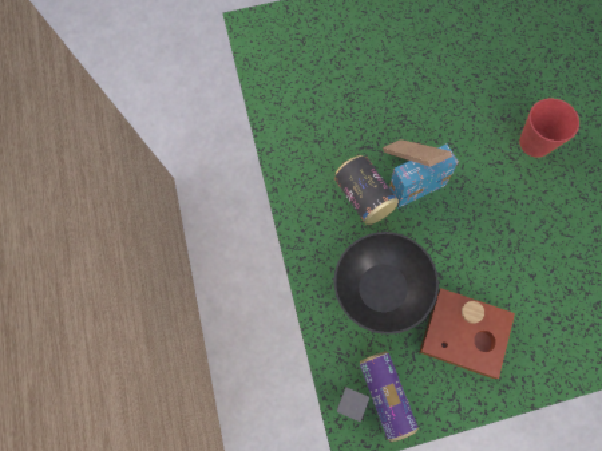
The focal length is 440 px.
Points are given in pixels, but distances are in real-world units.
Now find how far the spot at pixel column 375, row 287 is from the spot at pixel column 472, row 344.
About 7.6 in.

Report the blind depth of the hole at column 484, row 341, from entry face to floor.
About 0.9 in.

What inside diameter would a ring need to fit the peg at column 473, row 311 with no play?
About 1.4 in.

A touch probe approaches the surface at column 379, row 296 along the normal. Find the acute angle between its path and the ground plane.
About 90 degrees.

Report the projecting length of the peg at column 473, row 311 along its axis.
About 0.4 in.

